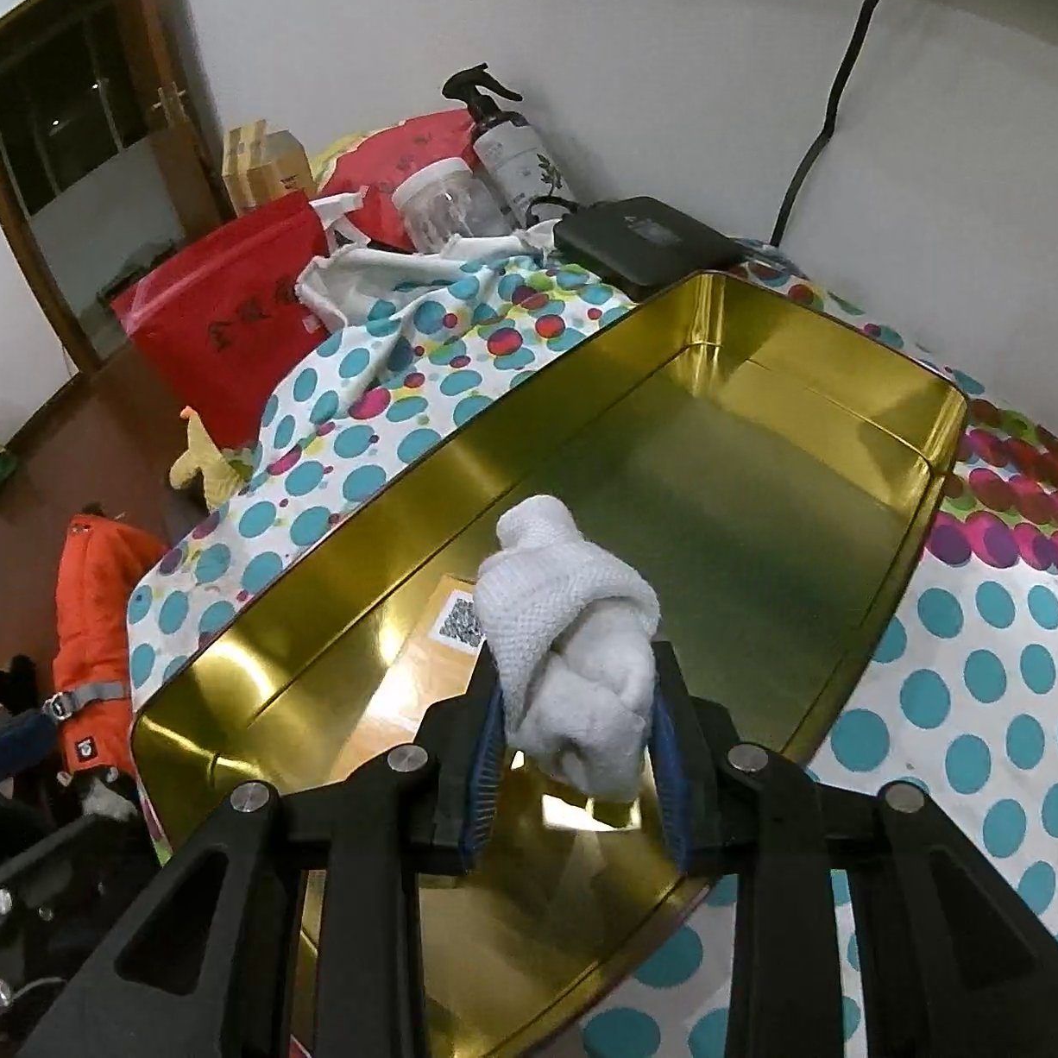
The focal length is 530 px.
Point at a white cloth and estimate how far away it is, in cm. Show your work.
Position in the image: (570, 620)
Edge pixels: (487, 640), (651, 652)
Span in pixels = √((651 - 487)² + (652 - 640)²) = 164 px
Real span ≈ 3.3 cm
Depth = focal length × real span / span in pixels = 530 × 3.3 / 164 = 10.7 cm
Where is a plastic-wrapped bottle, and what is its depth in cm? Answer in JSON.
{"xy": [527, 175], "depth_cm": 37.7}
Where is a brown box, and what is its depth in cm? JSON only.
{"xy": [264, 164], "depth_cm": 31.1}
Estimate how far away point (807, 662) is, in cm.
17.7
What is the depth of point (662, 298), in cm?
23.6
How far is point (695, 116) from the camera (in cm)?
29.9
